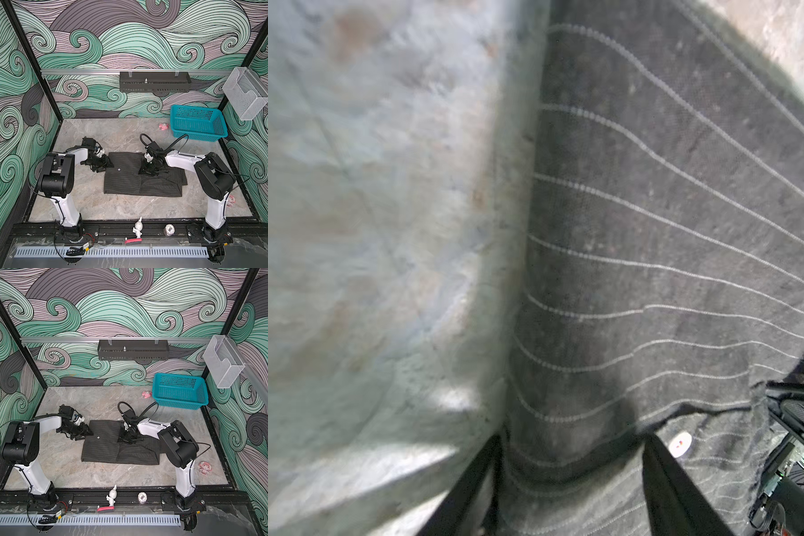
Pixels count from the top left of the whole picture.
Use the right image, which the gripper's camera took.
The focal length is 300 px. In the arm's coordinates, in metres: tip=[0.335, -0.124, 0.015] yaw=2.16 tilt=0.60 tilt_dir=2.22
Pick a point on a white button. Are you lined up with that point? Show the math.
White button: pixel (680, 443)
Where the gripper would land if it went straight down: (568, 448)
Offset right in the image ≈ 0.049 m
Offset up in the image ≈ -0.024 m
Image right, in the arm's axes = (cos(yaw), sin(yaw)) = (cos(2.16), sin(2.16)) = (-0.556, 0.831)
Image up, in the arm's axes = (-sin(yaw), cos(yaw)) = (-0.831, -0.556)
Move = offset right × image right + offset up × image up = 0.049 × (-0.556, 0.831) + (-0.024) × (-0.831, -0.556) = (-0.007, 0.054) m
New position = tip + move = (0.335, -0.124) + (-0.007, 0.054) = (0.328, -0.070) m
Distance to move = √((-0.007)² + 0.054²) = 0.054 m
Lined up (within 0.02 m)? 0.054 ≥ 0.02, so no
